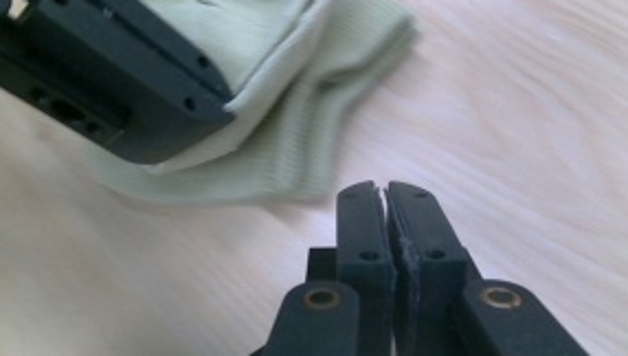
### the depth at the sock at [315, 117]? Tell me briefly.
Maybe 5.4 in.

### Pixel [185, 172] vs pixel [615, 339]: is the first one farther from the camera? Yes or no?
Yes

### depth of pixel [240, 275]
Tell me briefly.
Maybe 4.8 in.

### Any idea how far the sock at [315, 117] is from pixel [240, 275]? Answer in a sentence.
The distance is about 1.9 in.

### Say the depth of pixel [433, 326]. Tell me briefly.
Depth: 2.5 in.

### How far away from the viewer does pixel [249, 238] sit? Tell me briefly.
5.0 in or so.

